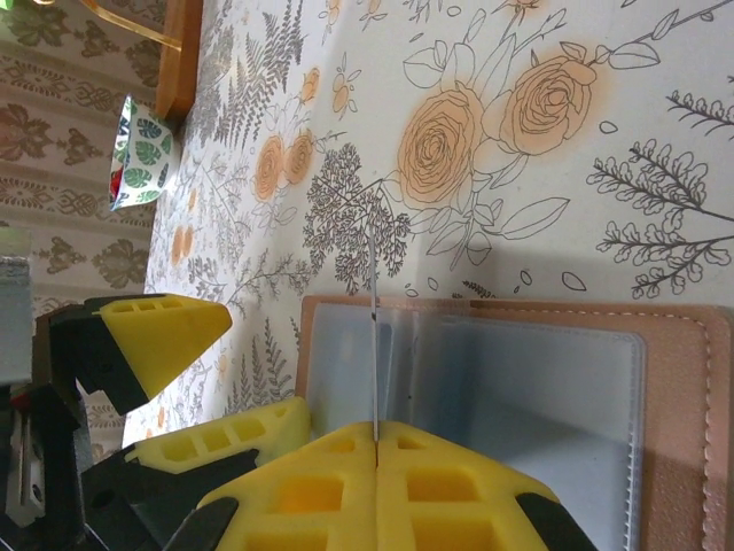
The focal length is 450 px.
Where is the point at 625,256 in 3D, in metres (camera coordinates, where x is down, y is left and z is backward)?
(-0.004, -0.056, -0.097)

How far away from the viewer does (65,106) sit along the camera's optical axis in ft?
1.856

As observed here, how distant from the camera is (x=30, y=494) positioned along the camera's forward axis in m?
0.134

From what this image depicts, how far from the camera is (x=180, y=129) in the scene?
49.6cm

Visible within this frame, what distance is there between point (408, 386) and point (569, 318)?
60 millimetres

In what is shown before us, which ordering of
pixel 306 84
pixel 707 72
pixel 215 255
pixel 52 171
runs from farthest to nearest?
1. pixel 52 171
2. pixel 215 255
3. pixel 306 84
4. pixel 707 72

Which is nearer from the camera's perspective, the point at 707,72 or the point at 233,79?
the point at 707,72

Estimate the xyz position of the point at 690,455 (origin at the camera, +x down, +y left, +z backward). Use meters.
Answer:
(0.034, -0.060, -0.083)

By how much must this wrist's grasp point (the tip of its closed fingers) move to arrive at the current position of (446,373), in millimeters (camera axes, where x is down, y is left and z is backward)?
(-6, -22, -42)

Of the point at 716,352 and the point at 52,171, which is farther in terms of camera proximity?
the point at 52,171

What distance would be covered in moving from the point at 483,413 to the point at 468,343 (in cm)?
2.0

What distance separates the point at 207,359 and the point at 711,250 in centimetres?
30.8

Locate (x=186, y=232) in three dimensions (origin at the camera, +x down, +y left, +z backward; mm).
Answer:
(-40, 173, -419)

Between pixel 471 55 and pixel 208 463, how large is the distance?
0.502 feet

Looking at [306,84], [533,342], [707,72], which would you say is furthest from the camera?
[306,84]

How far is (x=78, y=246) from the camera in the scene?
0.582 m

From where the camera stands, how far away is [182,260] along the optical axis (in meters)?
0.415

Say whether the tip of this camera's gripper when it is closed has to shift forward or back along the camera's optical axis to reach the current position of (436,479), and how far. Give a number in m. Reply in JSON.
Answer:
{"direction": "back", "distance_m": 0.021}

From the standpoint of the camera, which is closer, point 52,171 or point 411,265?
point 411,265

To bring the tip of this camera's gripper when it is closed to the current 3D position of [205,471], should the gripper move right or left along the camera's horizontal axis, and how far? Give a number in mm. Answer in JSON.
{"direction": "left", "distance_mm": 51}

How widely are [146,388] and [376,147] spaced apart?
0.177 metres

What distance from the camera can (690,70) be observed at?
9.1cm

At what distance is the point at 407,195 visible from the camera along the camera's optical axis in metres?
0.161

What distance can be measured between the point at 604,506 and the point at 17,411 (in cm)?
19.3

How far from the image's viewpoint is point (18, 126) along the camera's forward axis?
541mm

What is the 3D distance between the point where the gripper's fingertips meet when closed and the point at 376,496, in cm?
3.0

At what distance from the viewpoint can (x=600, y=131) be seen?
4.15 inches
